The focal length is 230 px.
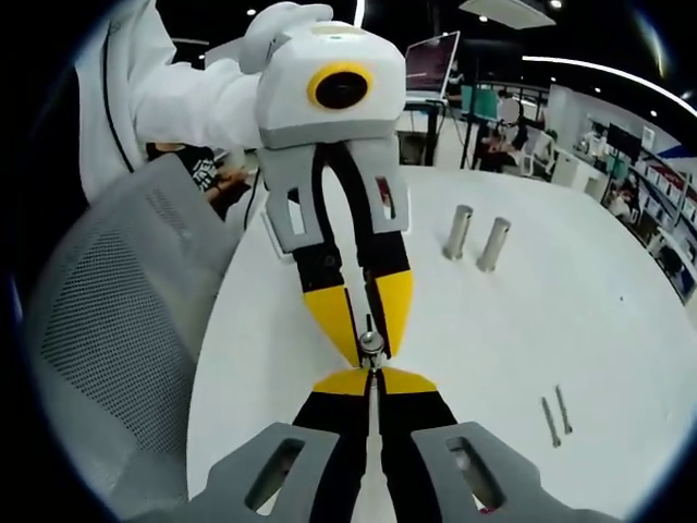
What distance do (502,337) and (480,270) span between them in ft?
0.30

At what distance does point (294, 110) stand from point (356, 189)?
57 mm

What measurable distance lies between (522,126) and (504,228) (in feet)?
7.44

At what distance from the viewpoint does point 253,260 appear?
262 millimetres

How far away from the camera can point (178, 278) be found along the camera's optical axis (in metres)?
0.19

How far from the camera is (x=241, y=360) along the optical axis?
16.6 centimetres

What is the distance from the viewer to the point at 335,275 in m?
0.11

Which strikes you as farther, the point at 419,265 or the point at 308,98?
the point at 419,265

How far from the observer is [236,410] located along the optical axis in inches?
5.22

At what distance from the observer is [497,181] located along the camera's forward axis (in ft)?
1.62

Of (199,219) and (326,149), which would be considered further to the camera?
(199,219)

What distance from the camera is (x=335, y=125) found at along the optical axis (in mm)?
99

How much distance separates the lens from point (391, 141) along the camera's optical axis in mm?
124

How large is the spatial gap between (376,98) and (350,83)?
0.02 metres

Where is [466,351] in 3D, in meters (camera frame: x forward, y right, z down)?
(0.174, 0.089, 0.072)

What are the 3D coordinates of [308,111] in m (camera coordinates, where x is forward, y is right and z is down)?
(0.085, -0.024, -0.070)

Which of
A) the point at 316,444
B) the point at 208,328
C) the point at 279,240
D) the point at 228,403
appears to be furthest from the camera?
the point at 208,328

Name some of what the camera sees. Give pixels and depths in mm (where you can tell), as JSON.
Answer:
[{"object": "grey mesh chair", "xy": [110, 316]}, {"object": "short metal pin", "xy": [370, 343], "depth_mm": 115}]
